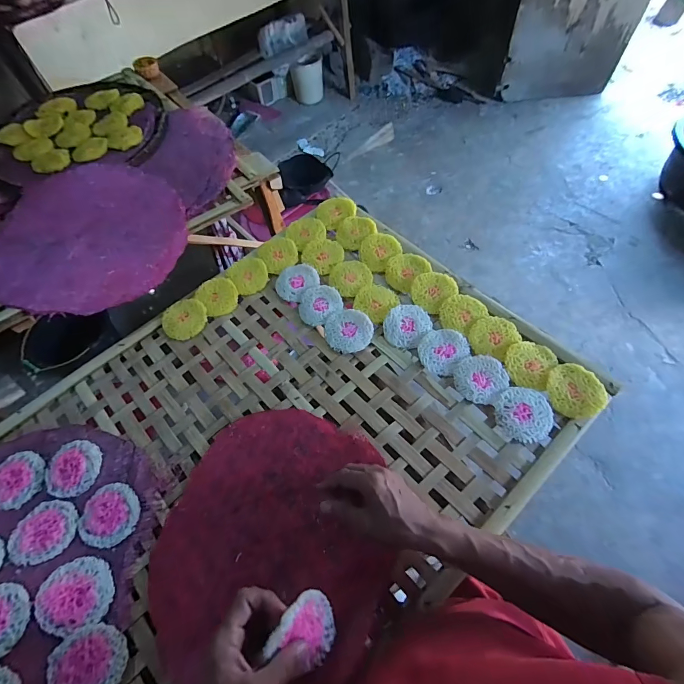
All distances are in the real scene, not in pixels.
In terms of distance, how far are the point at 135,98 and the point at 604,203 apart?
203.2 cm

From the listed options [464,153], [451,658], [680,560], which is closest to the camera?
[451,658]

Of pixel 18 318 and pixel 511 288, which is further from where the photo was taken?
pixel 511 288

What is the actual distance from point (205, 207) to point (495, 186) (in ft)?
5.886

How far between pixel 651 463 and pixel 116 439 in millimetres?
1626

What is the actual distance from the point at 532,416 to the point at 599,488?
103.8 centimetres

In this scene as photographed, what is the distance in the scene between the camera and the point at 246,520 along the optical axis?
0.484 meters

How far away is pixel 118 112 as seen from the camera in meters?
0.833

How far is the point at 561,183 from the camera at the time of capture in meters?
1.929

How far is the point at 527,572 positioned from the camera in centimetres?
36.7

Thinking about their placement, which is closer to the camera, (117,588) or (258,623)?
(258,623)

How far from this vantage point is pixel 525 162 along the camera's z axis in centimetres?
203.6

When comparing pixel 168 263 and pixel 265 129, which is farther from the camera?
pixel 265 129

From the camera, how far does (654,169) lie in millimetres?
1860

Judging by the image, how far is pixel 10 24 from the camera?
122.2 cm

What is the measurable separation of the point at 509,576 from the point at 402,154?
2.226m

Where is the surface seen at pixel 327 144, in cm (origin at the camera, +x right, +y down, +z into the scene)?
(-8.7, -119.2, 221.6)

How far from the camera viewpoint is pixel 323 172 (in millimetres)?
1537

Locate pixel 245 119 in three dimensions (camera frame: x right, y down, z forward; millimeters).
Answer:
(-603, -1395, 2293)

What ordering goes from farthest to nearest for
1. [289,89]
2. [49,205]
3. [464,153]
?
[289,89] → [464,153] → [49,205]

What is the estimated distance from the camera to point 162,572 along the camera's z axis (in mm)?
460

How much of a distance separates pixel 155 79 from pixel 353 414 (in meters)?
1.017

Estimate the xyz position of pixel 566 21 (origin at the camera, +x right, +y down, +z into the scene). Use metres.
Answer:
(1.172, -1.671, 1.910)
